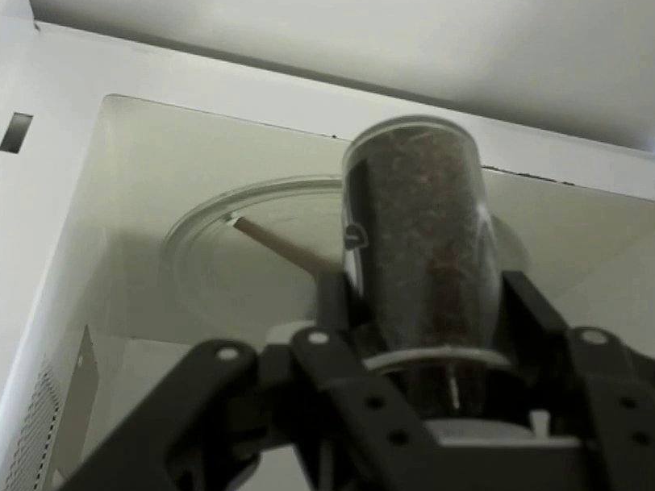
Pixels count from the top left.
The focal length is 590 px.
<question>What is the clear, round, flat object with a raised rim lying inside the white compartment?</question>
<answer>It looks like a glass microwave turntable plate.</answer>
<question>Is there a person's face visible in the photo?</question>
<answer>No, there isn't.</answer>
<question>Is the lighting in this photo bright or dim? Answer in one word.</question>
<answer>Dim</answer>
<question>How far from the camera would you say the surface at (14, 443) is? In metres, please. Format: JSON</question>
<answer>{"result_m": 0.244}</answer>
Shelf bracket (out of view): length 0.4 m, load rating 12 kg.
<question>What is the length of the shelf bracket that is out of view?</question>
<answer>The shelf bracket is listed as 0.4 m long.</answer>
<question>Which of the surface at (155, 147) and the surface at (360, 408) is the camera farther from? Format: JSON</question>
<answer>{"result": "surface at (155, 147)"}</answer>
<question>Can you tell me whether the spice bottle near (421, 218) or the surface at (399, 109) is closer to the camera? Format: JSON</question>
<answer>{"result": "spice bottle near (421, 218)"}</answer>
